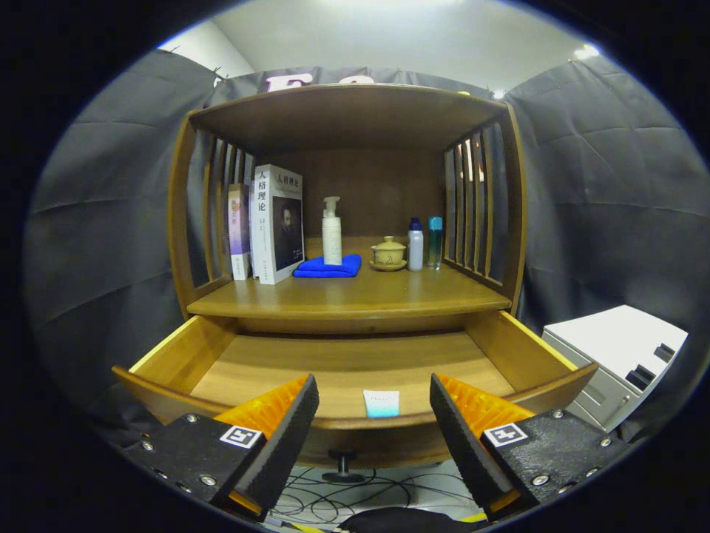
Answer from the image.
- closer one (the white pump bottle at (x=332, y=231), the spot at (x=455, y=376)): The spot at (x=455, y=376)
- depth at the spot at (x=467, y=260): 19.8in
- the wooden cabinet at (x=350, y=118) depth from viewpoint: 15.4in
- depth at the spot at (x=243, y=164): 20.3in
